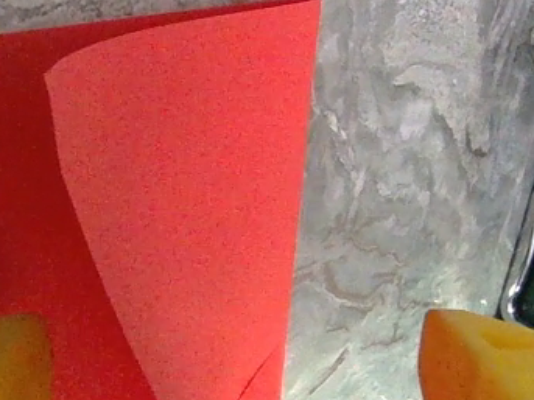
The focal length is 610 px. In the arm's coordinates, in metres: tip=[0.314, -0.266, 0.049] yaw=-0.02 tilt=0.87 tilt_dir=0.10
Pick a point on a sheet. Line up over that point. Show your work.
Sheet: pixel (170, 209)
Spot straight below the gripper: (100, 267)
Offset right in the image ≈ 0.017 m
Offset up in the image ≈ 0.004 m
Image right, in the arm's axes = (cos(yaw), sin(yaw)) = (cos(-0.02), sin(-0.02)) = (1.000, -0.020)
Image up, in the arm's axes = (-sin(yaw), cos(yaw)) = (0.020, 1.000)
Move = offset right * image right + offset up * image up = 0.017 * (1.000, -0.020) + 0.004 * (0.020, 1.000) = (0.017, 0.004) m
New position = tip + move = (0.314, -0.266) + (0.017, 0.004) = (0.331, -0.262) m
Length of the move = sqrt(0.017^2 + 0.004^2) = 0.017 m
Already lined up (within 0.02 m)? 0.017 < 0.02, so yes
